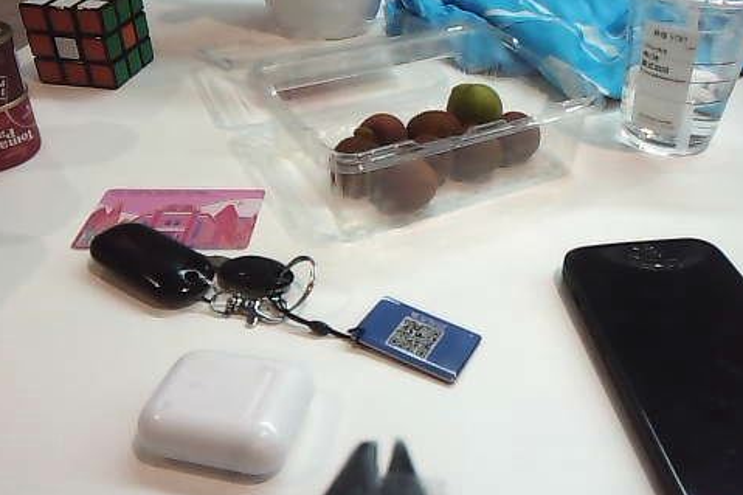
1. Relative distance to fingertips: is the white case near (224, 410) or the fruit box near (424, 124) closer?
the white case
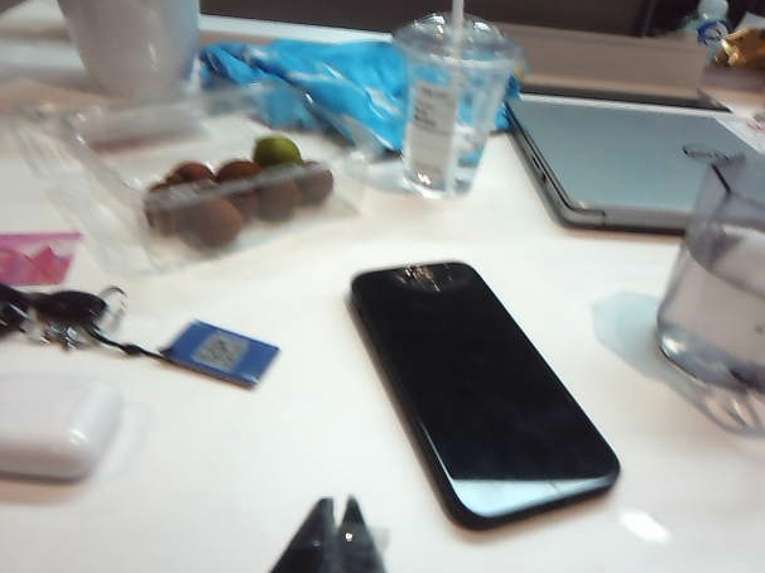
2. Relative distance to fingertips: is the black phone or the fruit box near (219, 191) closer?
the black phone
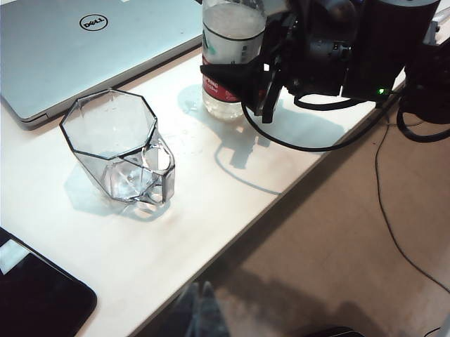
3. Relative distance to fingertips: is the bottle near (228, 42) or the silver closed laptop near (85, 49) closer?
the bottle
